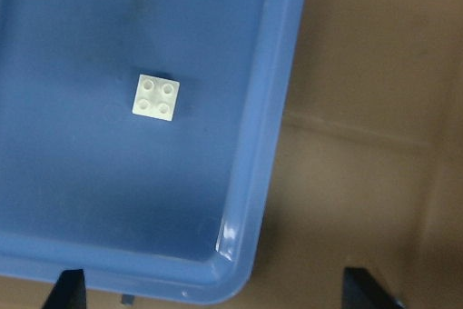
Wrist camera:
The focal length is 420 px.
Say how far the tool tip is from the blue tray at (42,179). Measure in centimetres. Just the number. 23
